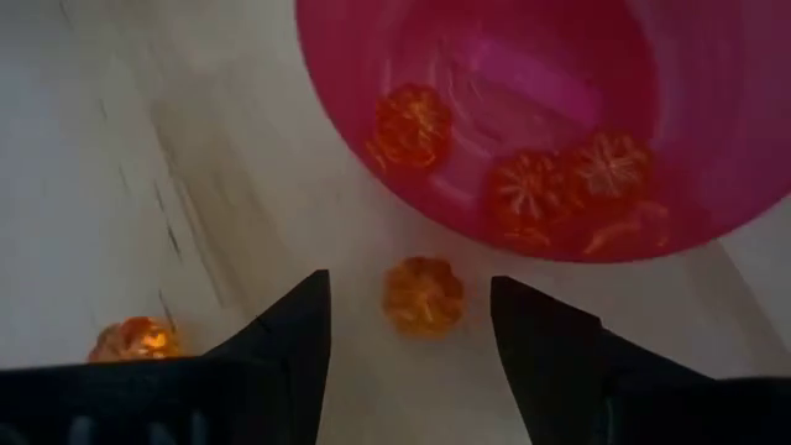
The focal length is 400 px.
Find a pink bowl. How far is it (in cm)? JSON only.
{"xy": [665, 69], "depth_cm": 12.2}
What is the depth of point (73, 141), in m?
0.13
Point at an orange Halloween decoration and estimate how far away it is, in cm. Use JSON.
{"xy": [424, 292], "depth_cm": 11.3}
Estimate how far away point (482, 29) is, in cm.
13.0
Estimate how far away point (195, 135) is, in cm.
13.1
